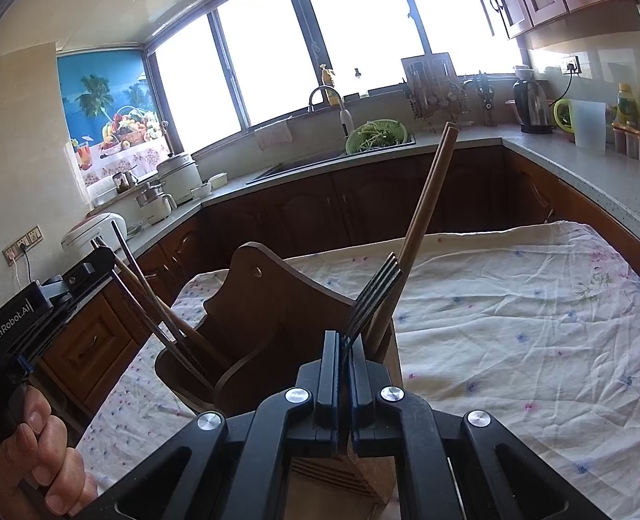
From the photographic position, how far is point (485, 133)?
94.8cm

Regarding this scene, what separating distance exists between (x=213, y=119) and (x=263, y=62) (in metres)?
0.593

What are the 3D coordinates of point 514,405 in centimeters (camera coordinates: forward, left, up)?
(17.7, -16.4, -12.5)

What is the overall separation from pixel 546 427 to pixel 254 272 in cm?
25.4

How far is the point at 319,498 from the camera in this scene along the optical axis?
0.167 meters

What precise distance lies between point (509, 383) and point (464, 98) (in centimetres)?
139.5

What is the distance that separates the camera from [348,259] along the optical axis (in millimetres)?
449

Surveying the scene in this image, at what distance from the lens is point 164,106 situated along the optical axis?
185.3cm

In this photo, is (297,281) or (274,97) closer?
(297,281)

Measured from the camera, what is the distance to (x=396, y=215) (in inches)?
45.70

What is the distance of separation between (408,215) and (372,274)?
2.677 feet

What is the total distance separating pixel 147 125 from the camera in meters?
1.739

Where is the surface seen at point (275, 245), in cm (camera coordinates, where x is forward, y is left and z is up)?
(140.1, 22.0, 7.1)

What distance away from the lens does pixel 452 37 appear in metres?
1.189

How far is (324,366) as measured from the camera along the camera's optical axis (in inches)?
3.78

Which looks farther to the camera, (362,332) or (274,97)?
(274,97)

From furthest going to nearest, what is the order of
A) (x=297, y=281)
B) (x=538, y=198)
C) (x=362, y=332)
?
(x=538, y=198), (x=297, y=281), (x=362, y=332)

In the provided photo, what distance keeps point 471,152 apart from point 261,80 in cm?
150.4

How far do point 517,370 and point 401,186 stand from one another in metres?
0.979

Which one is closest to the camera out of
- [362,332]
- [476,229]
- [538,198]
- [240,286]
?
[362,332]

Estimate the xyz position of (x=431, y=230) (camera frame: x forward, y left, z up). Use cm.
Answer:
(114.7, -47.4, 12.8)

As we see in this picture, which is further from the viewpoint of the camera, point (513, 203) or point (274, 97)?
point (274, 97)

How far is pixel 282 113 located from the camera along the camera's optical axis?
1767mm
